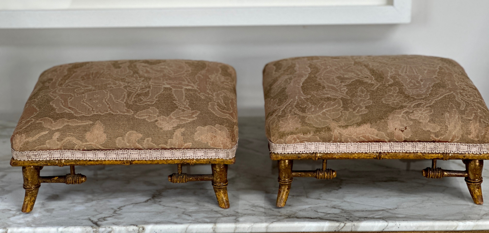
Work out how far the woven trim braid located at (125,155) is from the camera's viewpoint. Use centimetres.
Roughly 96.3 centimetres.

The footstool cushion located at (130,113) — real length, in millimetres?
Roughly 301 millimetres.

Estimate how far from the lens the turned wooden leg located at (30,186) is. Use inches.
Roughly 39.0 inches.

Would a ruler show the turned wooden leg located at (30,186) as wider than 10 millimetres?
Yes.

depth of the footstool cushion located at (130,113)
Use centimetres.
Roughly 96.8 centimetres.

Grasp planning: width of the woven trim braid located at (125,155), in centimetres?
Roughly 1.1 centimetres.

